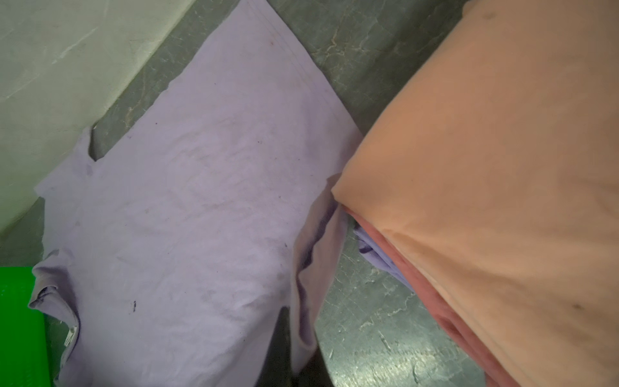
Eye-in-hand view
Does the camera see pixel column 494, row 201 at a greater distance than pixel column 141, row 204?
No.
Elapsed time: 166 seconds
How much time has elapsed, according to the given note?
166 seconds
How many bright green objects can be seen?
One
Checking: how far is the cloth at column 187, row 201 from pixel column 299, row 26? Roughly is fine.
26 cm.
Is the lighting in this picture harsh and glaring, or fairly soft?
Fairly soft
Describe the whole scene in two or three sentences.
A pale purple cloth lies spread over a dark greenish-grey surface, with part of it pulled up near the gripper. On the right is a large peach-orange fabric item with a reddish layer beneath it. A bright green object shows at the lower left, and the dark gripper tips are at the bottom.
